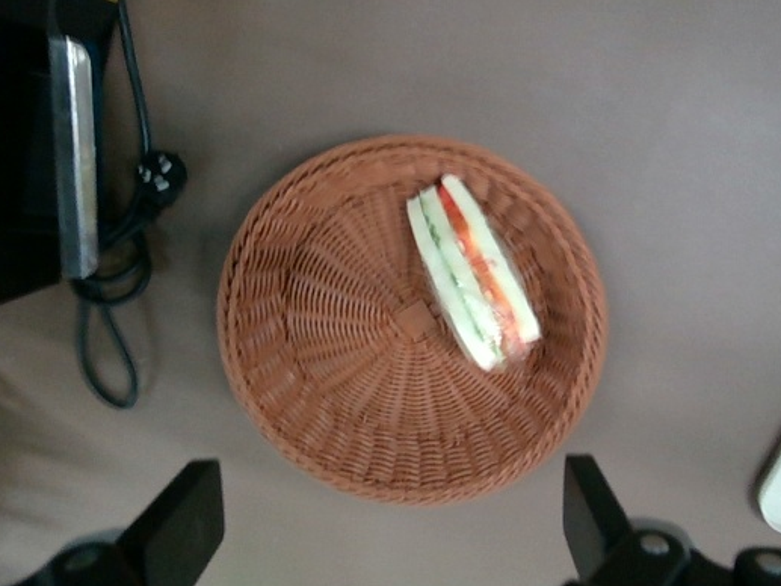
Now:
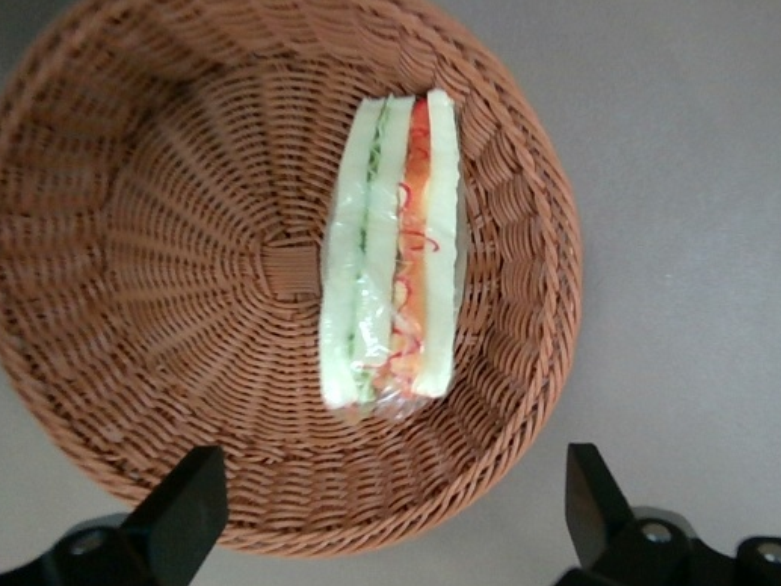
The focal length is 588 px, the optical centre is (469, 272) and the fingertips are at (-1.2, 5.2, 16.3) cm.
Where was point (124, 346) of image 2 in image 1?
[337, 418]
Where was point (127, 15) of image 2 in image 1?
[264, 228]
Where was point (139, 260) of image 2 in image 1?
[323, 361]
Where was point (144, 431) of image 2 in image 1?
[376, 460]
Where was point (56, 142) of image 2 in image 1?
[253, 316]
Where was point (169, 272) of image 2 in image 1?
[344, 358]
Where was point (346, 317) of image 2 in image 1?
[469, 322]
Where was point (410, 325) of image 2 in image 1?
[503, 309]
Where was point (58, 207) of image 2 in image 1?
[267, 352]
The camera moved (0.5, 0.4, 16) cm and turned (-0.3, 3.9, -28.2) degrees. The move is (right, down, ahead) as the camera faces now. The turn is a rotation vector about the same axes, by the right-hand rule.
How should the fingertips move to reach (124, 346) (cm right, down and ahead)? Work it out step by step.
In image 1: (337, 418)
Lens distortion: small
Corrected for the turn = (337, 418) rotated by (0.3, -3.9, 28.2) degrees = (242, 327)
Shift in x = 242 - 124 = 118 px
Pixels from centre = 242 - 469 = -227 px
Depth = (focal length · move right - pixels from centre · move ahead) / shift = (588 · 0.5 - (-227) · 16) / 118 = (294 - (-3632)) / 118 = 3926 / 118 = 33.3 cm
Right of the camera ≈ -19.8 cm
Down from the camera ≈ 4.2 cm
Offset = (right, down, depth) - fingertips = (-19.8, 4.2, 33.3) - (-1.2, 5.2, 16.3) = (-18.6, -1.0, 17.0) cm
Between the fingers? no
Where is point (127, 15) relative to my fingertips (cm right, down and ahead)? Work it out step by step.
In image 1: (264, 228)
Lens distortion: small
Corrected for the turn = (264, 228) rotated by (0.3, -3.9, 28.2) degrees = (267, 120)
Shift in x = 267 - 127 = 140 px
Pixels from centre = 267 - 469 = -202 px
Depth = (focal length · move right - pixels from centre · move ahead) / shift = (588 · 0.5 - (-202) · 16) / 140 = (294 - (-3232)) / 140 = 3526 / 140 = 25.2 cm
Right of the camera ≈ -14.9 cm
Down from the camera ≈ -11.1 cm
Offset = (right, down, depth) - fingertips = (-14.9, -11.1, 25.2) - (-1.2, 5.2, 16.3) = (-13.7, -16.3, 8.9) cm
Between the fingers? no
